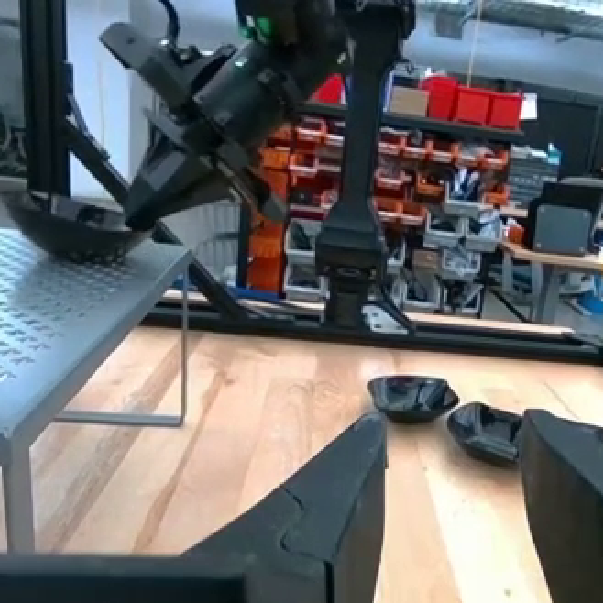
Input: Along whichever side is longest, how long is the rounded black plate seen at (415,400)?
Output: It's 3.2 in long.
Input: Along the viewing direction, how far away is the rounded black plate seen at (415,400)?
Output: The rounded black plate seen at (415,400) sits about 22.6 in away.
